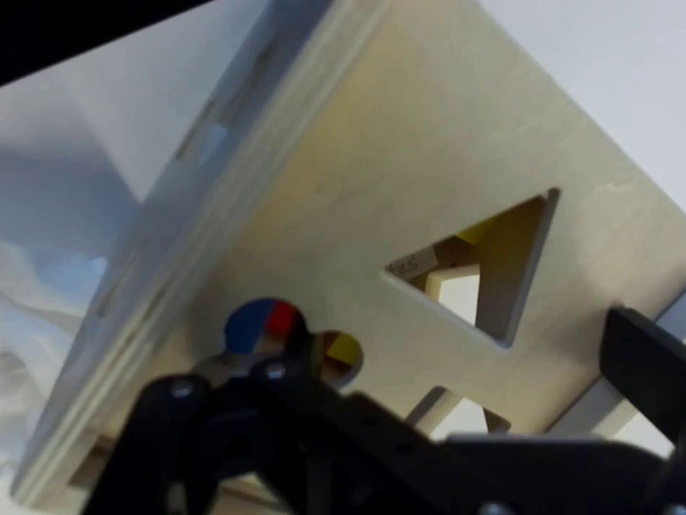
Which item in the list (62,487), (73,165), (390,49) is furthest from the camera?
(73,165)

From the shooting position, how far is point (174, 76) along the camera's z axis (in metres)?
0.22

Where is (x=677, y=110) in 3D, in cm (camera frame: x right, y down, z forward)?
(17.9, -7.9, 27.5)

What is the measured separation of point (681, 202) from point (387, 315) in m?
0.25

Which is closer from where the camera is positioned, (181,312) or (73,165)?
(181,312)

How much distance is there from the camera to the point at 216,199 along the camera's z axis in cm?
11.0

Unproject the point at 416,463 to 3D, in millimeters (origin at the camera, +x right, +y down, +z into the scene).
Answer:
(11, 32, 81)

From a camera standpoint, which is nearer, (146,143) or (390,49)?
(390,49)

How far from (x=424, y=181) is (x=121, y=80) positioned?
15.7 centimetres

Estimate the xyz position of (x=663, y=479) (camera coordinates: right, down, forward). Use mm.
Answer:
(47, 32, 74)

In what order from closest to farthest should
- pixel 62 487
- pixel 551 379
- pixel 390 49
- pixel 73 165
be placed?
pixel 390 49
pixel 62 487
pixel 551 379
pixel 73 165

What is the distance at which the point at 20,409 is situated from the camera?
9.59 inches

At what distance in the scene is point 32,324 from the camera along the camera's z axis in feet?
0.81

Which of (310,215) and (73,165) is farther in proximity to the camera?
(73,165)

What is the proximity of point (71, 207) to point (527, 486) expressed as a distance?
0.730 ft

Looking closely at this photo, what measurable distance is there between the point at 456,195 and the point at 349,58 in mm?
43

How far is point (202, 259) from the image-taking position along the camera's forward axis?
4.53 inches

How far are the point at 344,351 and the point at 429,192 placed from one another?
1.99 inches

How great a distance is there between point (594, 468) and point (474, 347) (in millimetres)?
62

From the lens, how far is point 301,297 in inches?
5.15

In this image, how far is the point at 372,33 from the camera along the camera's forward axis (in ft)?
0.34

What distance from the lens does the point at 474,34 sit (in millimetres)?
111

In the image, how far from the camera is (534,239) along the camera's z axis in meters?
0.14
